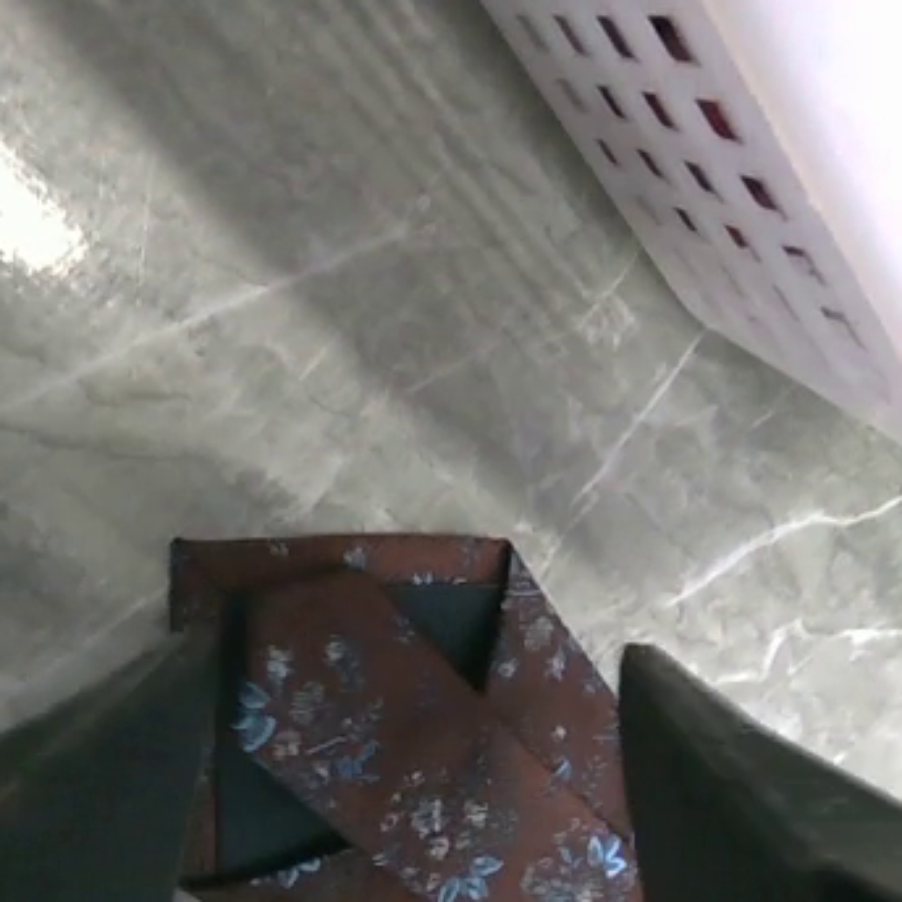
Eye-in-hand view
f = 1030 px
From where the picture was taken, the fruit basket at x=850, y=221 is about 3 inches away.
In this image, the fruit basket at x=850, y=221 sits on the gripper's right.
